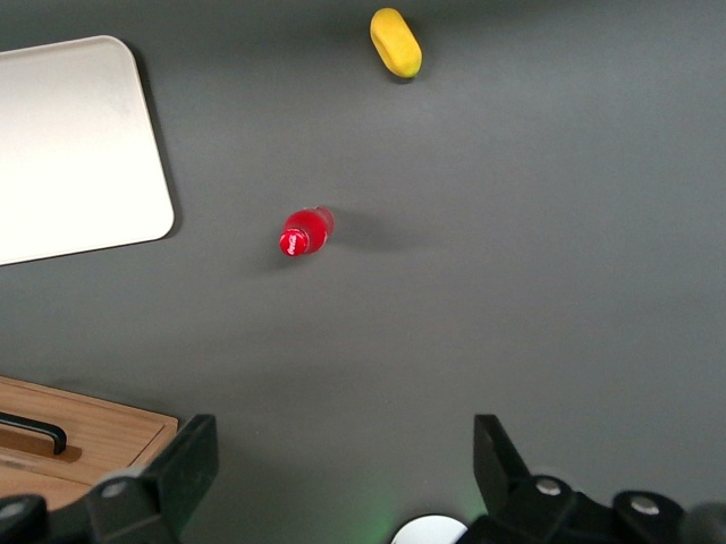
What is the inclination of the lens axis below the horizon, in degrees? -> ~77 degrees
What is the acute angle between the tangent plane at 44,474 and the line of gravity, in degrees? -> ~2 degrees
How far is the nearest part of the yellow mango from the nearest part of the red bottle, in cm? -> ~19.1 cm
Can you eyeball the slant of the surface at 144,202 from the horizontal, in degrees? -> ~0 degrees
